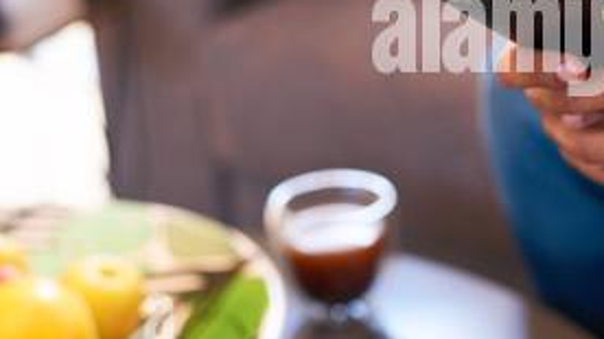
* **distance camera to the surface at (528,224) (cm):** 118.3
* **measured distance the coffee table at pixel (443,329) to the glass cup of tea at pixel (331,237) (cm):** 9.5
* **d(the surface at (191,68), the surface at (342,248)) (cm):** 48.1
